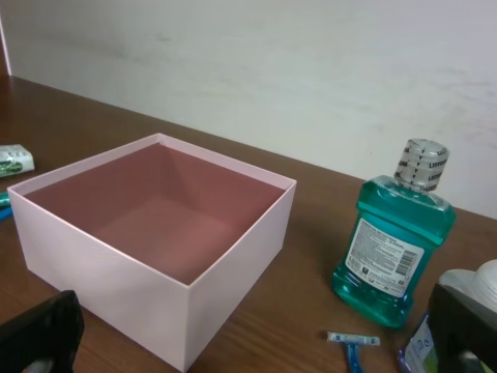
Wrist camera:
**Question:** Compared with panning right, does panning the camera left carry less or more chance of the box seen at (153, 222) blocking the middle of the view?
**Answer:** More.

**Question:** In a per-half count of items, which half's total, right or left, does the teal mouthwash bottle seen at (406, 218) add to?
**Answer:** Right.

